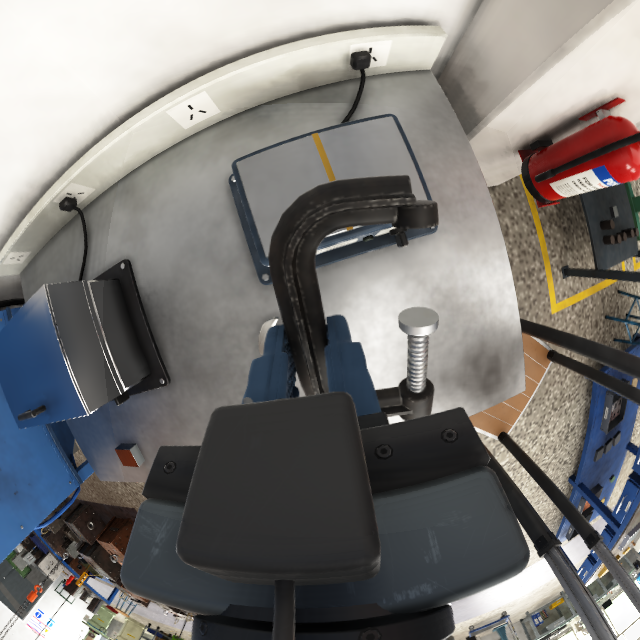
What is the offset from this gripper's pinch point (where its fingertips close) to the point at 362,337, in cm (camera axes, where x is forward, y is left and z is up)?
(28.5, -7.4, -1.6)

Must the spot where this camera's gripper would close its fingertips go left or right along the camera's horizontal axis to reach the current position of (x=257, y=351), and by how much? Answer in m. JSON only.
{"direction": "left", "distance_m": 0.099}

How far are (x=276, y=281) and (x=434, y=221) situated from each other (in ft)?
0.251

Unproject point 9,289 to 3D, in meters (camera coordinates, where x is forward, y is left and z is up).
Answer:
(0.548, 1.147, 0.113)

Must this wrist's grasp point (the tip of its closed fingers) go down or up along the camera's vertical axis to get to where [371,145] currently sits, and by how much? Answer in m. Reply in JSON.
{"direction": "up", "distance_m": 0.236}

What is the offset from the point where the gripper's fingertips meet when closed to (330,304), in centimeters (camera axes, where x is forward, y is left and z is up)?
(27.8, -2.2, 3.6)

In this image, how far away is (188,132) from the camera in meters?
0.378

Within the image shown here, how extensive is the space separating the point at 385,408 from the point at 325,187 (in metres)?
0.131

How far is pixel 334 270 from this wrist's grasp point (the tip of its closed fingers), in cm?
28.5

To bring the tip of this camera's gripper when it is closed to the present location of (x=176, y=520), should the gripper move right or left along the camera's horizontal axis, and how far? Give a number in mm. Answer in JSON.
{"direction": "left", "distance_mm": 30}

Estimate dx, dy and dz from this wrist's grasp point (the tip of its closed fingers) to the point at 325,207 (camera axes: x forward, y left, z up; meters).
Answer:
(-0.053, -0.008, 0.057)

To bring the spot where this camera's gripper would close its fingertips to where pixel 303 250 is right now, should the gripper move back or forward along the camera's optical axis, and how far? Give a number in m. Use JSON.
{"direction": "back", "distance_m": 0.039}

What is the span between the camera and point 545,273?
117.3 centimetres

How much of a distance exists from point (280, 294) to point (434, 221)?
7.8 centimetres

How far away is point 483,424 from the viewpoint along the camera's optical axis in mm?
1184

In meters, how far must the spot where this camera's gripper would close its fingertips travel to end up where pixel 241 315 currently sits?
0.314

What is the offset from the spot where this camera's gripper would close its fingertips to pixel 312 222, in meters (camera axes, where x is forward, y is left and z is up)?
(-0.050, -0.003, 0.052)

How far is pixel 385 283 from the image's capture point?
1.399 ft

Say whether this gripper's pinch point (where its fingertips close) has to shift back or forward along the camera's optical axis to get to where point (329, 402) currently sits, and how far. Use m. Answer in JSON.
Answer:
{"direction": "back", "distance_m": 0.105}

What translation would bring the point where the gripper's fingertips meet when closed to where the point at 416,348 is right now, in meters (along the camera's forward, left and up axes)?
(-0.015, -0.058, -0.004)
